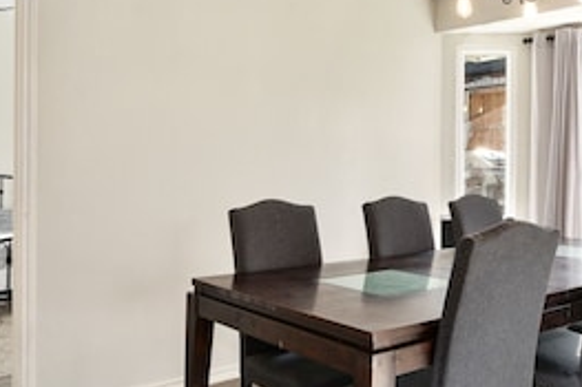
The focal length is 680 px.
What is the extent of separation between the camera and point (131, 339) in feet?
12.4

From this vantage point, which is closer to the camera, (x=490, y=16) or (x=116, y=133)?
(x=116, y=133)

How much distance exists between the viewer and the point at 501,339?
199 cm

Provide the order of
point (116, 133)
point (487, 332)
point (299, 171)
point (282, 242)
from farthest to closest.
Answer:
point (299, 171) > point (116, 133) > point (282, 242) > point (487, 332)

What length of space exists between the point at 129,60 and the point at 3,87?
445 cm

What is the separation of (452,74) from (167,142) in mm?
2368

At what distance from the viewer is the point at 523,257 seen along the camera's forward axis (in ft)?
6.41

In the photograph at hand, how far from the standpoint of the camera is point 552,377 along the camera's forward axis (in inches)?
96.7

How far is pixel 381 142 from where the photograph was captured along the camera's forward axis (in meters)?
4.77

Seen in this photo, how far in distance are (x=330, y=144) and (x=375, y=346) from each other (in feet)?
9.08

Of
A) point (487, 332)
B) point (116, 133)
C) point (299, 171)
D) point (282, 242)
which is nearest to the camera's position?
point (487, 332)

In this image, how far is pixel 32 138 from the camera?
11.3 ft

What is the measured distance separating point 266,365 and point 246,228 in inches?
23.7

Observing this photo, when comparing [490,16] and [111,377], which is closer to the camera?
[111,377]

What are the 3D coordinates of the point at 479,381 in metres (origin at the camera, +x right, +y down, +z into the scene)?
(0.56, 0.56, 1.96)

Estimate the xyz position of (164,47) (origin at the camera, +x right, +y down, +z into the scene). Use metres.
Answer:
(-0.64, -0.79, 3.80)

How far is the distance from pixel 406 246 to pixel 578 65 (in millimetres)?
2042

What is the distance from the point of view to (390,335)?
1.86 metres

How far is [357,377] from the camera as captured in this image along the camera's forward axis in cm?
186

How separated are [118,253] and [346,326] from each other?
2.06 meters

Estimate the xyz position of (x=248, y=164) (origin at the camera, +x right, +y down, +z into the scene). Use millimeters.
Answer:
(-219, -176, 4138)

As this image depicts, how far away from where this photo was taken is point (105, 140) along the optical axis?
365cm

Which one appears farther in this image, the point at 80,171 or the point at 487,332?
the point at 80,171
